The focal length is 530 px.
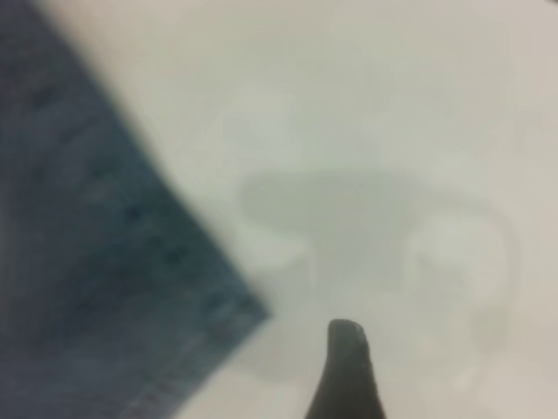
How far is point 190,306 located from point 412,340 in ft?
0.419

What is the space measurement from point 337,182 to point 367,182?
0.69 inches

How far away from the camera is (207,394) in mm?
285

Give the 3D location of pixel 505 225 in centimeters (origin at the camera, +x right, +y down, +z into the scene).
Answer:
(13.6, 0.6, 31.5)

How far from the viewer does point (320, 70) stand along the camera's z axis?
0.300 meters

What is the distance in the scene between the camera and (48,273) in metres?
0.267

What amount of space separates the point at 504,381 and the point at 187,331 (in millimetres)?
186

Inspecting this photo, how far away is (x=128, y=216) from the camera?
0.905 feet

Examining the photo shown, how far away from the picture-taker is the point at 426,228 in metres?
0.307

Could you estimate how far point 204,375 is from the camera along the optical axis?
0.283m

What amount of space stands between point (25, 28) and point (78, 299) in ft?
0.460

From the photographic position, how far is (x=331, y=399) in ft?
0.300

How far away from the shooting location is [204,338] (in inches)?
11.12

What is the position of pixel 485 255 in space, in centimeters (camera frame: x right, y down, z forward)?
(12.3, 2.3, 31.3)

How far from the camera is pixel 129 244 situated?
27.5cm

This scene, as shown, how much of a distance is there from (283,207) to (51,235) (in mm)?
121

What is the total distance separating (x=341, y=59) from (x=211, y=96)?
0.253 feet

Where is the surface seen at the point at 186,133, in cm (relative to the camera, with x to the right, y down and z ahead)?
(-4.8, -4.4, 28.8)
